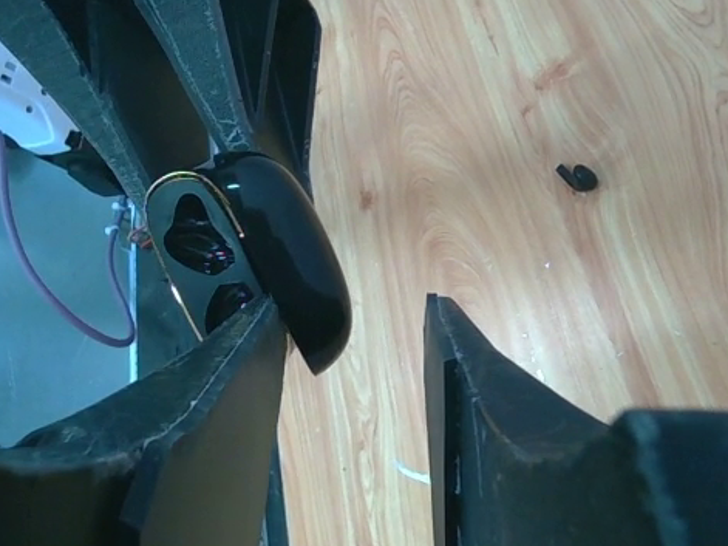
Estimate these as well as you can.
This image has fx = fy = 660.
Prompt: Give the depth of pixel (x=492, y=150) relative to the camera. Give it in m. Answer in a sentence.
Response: Along the camera's viewing axis, pixel (x=492, y=150) is 0.474 meters out.

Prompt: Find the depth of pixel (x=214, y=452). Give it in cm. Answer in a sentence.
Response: Measured from the camera, pixel (x=214, y=452) is 8.7 centimeters away.

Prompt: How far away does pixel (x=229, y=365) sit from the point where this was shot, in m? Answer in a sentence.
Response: The distance from the camera to pixel (x=229, y=365) is 0.101 meters.

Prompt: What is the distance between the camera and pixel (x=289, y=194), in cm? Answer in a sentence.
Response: Looking through the camera, pixel (x=289, y=194) is about 14.5 centimeters away.

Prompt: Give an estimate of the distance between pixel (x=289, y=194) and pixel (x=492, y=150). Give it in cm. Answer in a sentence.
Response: distance from pixel (x=289, y=194) to pixel (x=492, y=150) is roughly 35.4 centimeters

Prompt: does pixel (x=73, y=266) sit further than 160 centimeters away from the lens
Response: no

